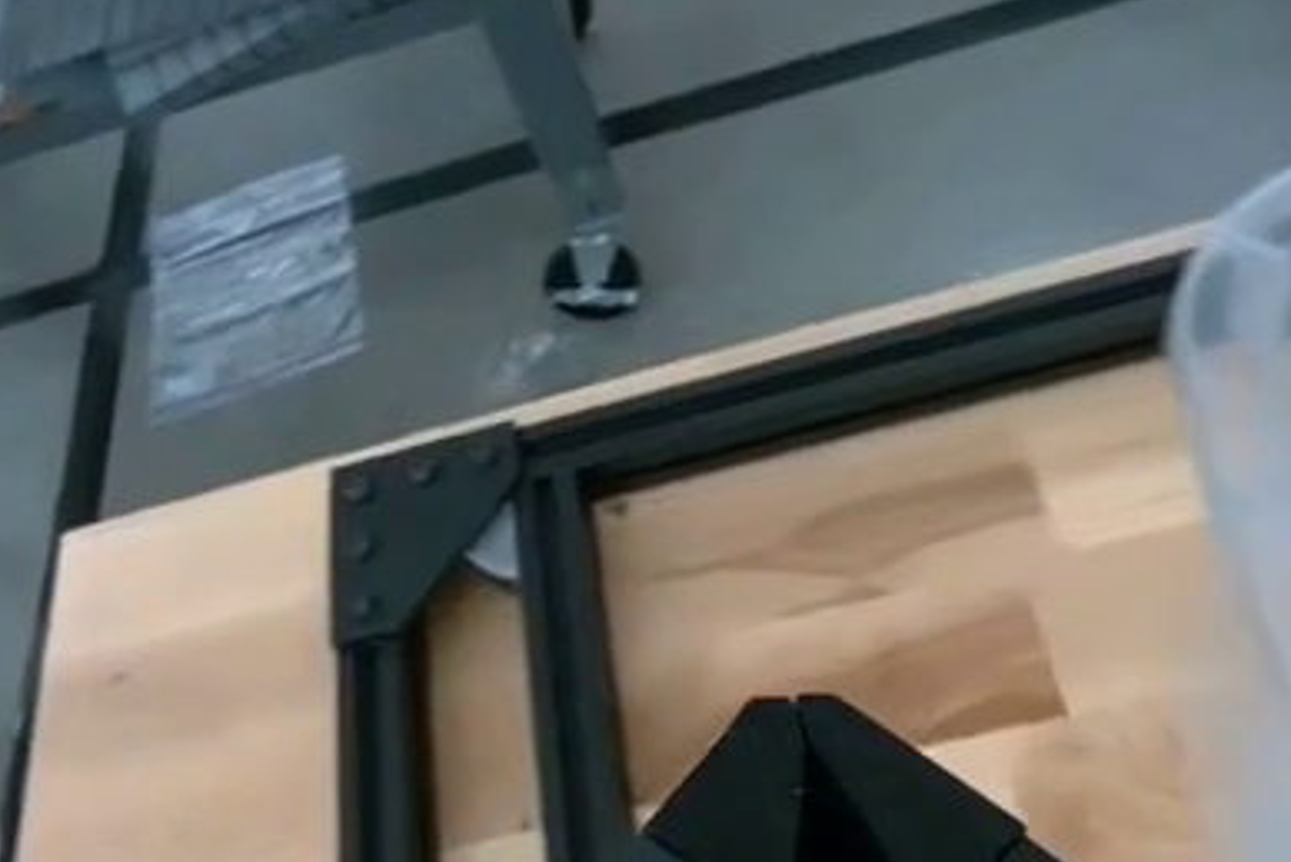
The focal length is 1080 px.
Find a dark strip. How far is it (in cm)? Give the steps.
Location: (384, 760)
Opposite edges: (341, 790), (431, 788)
Span in the image = √((431 − 341)² + (790 − 788)²) = 90 px
True span ≈ 2.4 cm
Depth = focal length × true span / span in the image = 1080 × 2.4 / 90 = 28.8 cm
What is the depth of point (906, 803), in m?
0.080
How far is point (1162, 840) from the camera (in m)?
0.258
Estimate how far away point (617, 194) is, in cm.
129.0
